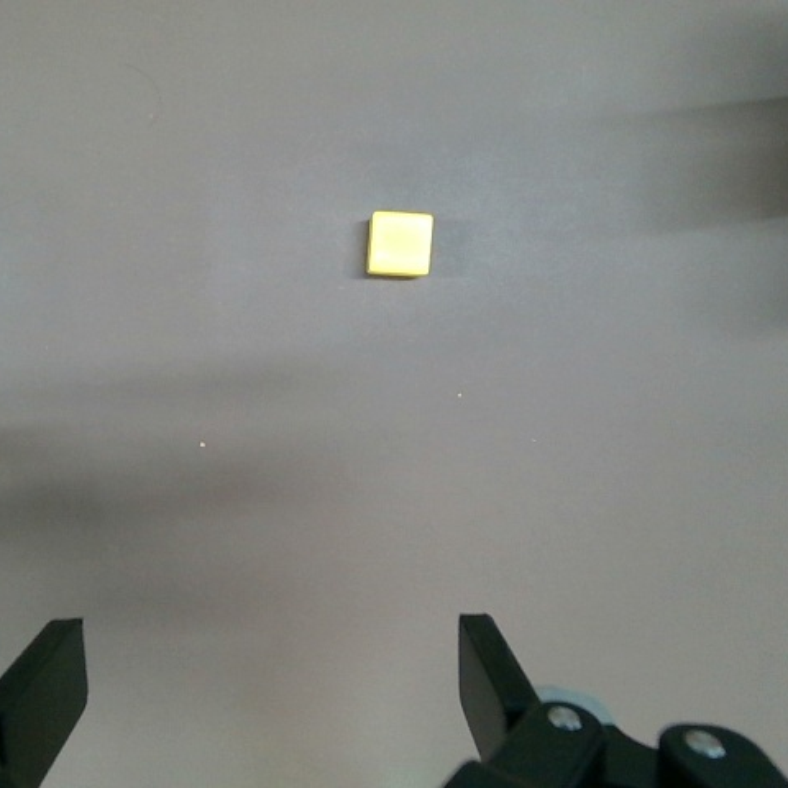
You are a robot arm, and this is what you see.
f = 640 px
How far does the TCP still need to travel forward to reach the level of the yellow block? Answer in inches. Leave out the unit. 15.1
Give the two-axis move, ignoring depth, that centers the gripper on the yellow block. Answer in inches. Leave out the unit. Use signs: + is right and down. (3.5, -5.6)
